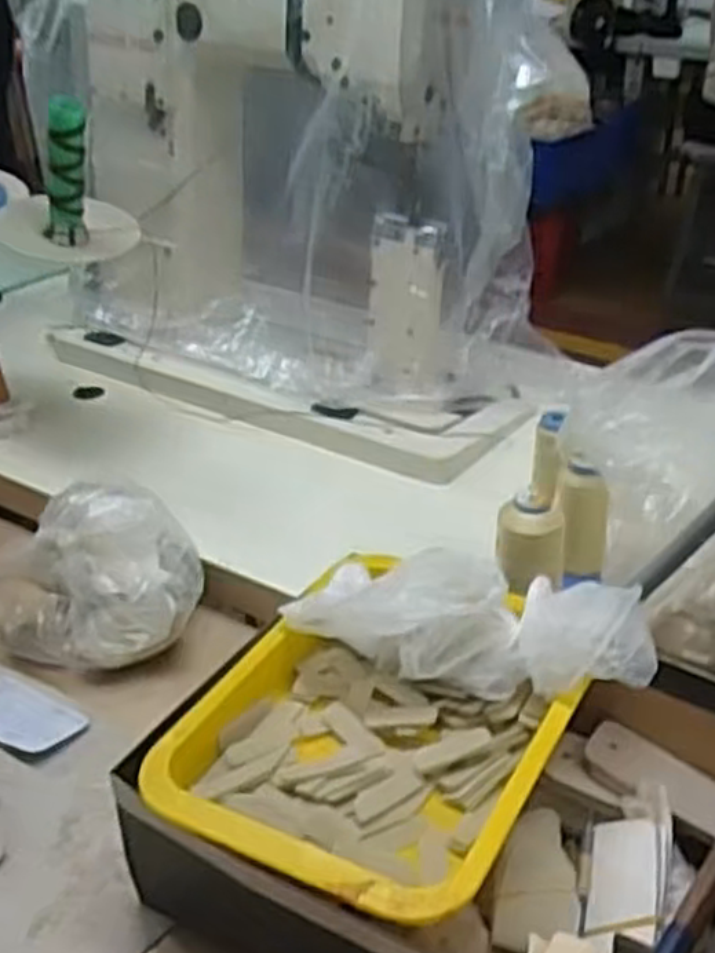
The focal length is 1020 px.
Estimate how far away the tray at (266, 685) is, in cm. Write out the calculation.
Opposite edges: (180, 718), (497, 861)
Physical size: about 20.7 cm
Size in the image = sqrt((497 - 180)^2 + (861 - 718)^2) = 348 px
Depth = focal length * physical size / size in the image = 1020 * 20.7 / 348 = 60.7 cm
